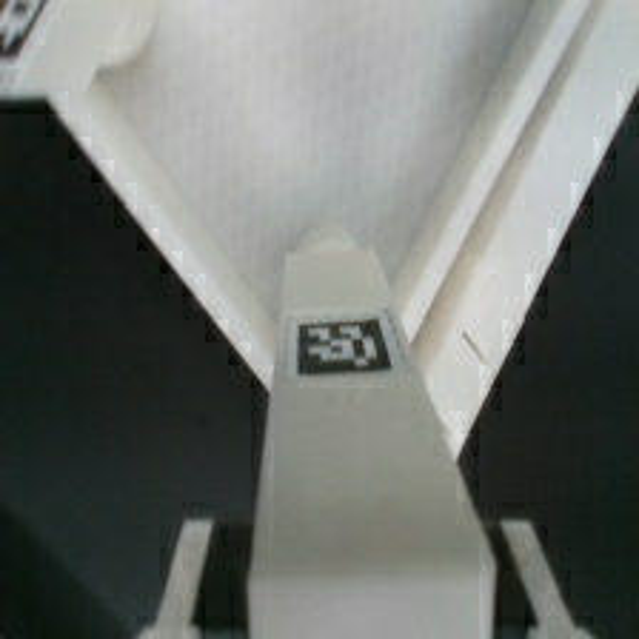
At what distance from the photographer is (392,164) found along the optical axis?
0.180 metres

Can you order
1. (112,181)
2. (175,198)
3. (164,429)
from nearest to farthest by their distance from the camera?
(112,181) → (175,198) → (164,429)

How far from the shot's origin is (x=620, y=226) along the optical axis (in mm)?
190

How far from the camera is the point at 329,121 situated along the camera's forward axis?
177 mm

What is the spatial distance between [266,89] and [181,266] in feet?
0.168

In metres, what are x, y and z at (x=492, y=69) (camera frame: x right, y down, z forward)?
(0.065, -0.054, 0.176)

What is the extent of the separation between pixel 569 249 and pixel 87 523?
21.8 centimetres

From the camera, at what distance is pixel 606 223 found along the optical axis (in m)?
0.189

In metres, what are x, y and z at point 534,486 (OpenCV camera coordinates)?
(0.096, 0.044, 0.206)

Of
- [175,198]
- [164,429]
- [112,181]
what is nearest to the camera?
[112,181]

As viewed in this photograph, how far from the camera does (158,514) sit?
7.89 inches

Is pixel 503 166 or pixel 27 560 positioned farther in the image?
pixel 27 560

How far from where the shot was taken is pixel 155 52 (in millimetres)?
170

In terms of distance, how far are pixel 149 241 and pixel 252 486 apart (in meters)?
0.073

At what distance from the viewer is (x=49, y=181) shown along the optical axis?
17.6 cm

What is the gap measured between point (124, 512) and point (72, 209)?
0.076 meters

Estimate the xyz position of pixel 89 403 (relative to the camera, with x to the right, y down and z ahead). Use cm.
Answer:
(-9.9, 2.1, 19.1)

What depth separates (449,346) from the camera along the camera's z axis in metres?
0.163

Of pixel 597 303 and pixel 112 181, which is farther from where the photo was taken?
pixel 597 303

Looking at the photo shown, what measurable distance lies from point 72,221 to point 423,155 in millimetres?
140

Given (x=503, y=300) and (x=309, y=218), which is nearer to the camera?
(x=503, y=300)

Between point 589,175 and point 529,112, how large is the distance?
0.027 m

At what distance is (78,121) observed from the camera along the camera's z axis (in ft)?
0.477
